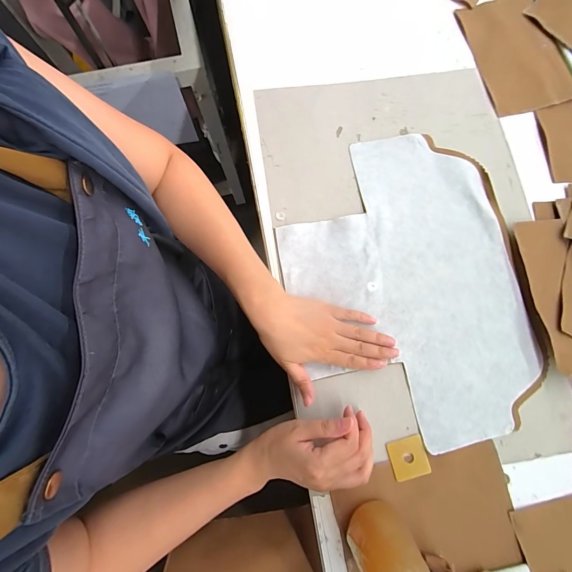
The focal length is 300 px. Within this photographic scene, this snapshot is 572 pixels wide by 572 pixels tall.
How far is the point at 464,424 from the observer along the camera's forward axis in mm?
368

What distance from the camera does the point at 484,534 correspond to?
34.3 centimetres

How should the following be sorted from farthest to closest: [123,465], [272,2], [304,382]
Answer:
1. [272,2]
2. [304,382]
3. [123,465]

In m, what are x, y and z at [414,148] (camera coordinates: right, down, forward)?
(0.189, -0.203, 0.433)

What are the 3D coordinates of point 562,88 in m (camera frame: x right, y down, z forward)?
(0.425, -0.304, 0.446)

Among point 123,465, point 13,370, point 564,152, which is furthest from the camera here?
point 564,152

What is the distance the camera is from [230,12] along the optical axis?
1.584ft

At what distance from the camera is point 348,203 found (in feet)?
1.388

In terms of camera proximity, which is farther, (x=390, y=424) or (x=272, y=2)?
(x=272, y=2)

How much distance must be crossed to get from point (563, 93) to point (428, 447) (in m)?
0.554

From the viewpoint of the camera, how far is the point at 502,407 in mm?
372

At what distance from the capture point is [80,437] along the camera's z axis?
207 millimetres

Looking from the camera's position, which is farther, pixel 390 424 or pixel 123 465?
pixel 390 424

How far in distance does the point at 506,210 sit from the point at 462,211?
6.6 cm

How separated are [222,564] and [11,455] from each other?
328 mm

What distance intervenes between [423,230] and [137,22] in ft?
5.157

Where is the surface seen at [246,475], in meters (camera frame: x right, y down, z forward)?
(-0.043, 0.211, 0.342)

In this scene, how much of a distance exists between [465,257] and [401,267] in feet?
0.298

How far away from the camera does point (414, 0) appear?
0.480 m

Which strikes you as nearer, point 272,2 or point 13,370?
point 13,370

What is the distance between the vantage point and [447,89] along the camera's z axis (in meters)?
0.454

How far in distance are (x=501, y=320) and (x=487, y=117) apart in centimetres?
30.8

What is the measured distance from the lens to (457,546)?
0.341 metres
